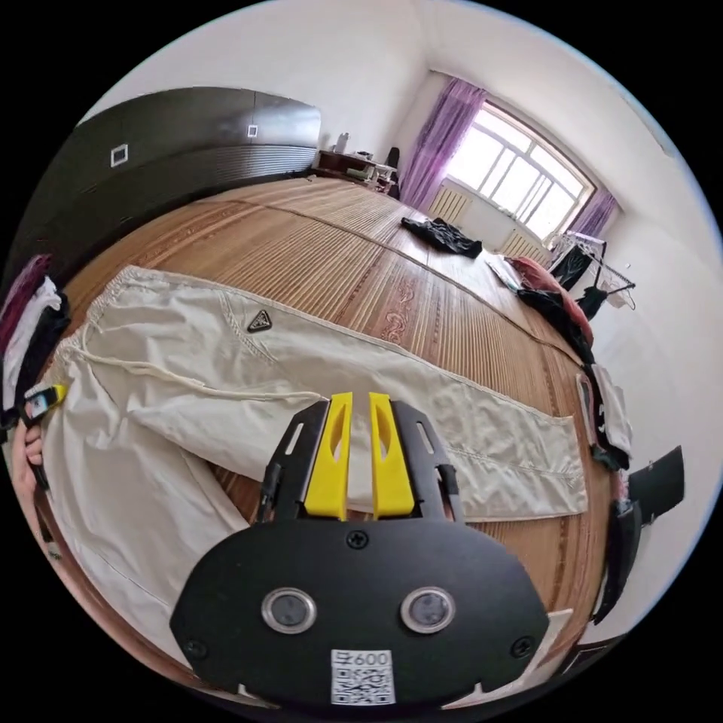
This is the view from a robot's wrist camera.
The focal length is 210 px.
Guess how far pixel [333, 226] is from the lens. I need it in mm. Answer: 583 millimeters.
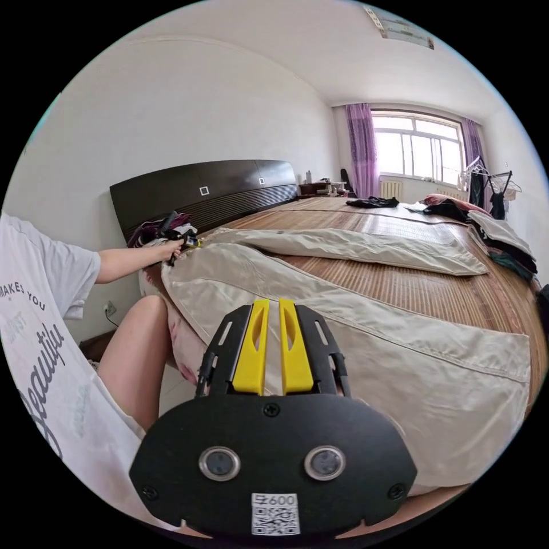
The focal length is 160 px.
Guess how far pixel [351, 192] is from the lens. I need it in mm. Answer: 3178 millimeters.
